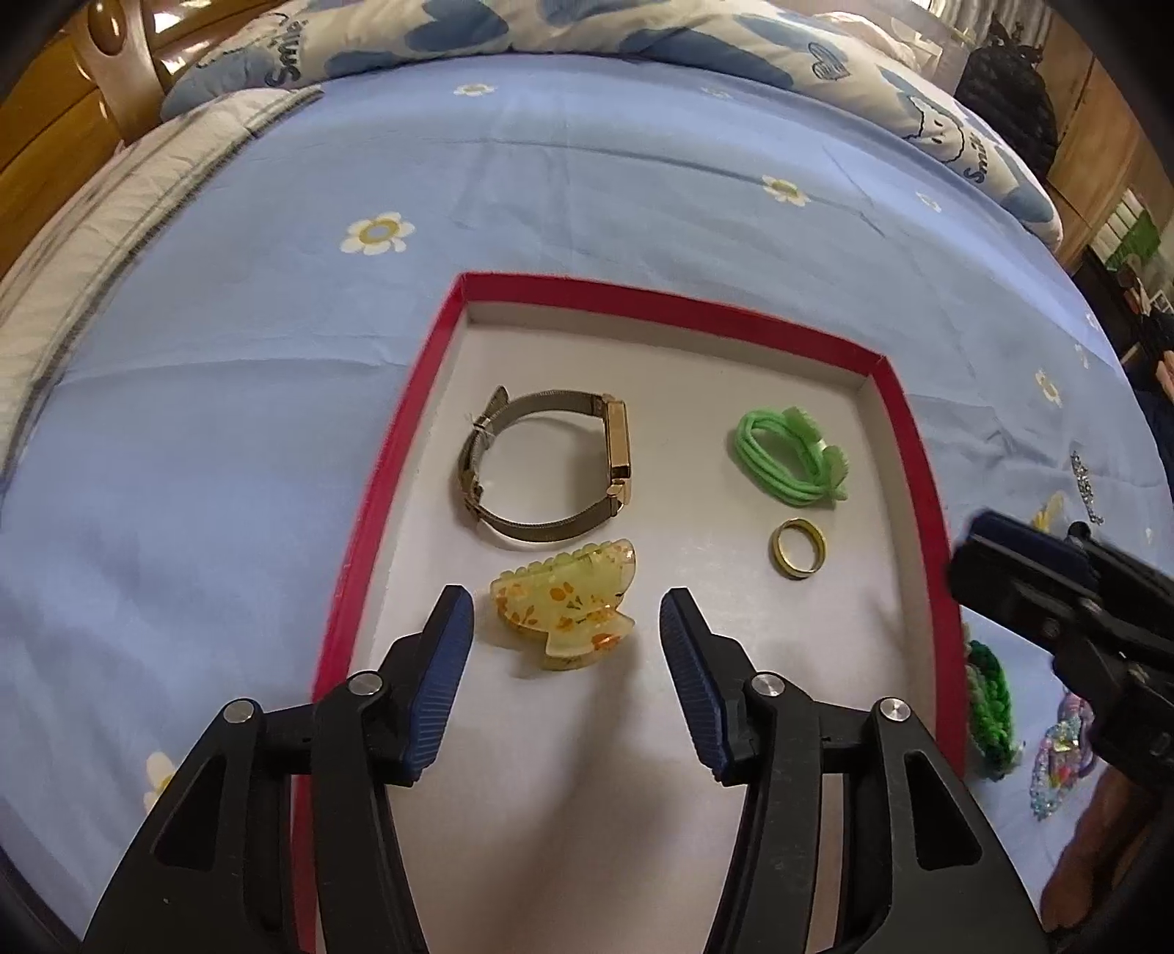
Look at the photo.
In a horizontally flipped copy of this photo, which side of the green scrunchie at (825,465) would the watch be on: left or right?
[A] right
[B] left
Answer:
[A]
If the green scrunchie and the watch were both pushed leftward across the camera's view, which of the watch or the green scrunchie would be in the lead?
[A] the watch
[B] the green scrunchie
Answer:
[A]
